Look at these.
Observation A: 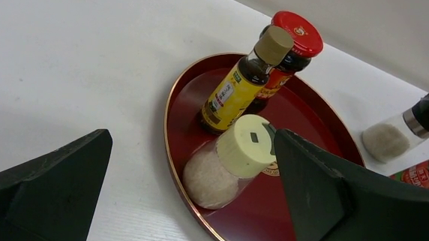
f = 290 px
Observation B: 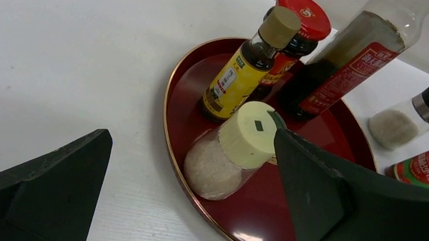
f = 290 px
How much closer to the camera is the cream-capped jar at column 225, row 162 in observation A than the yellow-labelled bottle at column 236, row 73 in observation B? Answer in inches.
1.5
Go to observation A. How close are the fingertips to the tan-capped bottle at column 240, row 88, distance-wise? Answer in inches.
6.3
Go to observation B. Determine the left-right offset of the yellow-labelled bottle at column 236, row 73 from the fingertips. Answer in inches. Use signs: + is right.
1.6
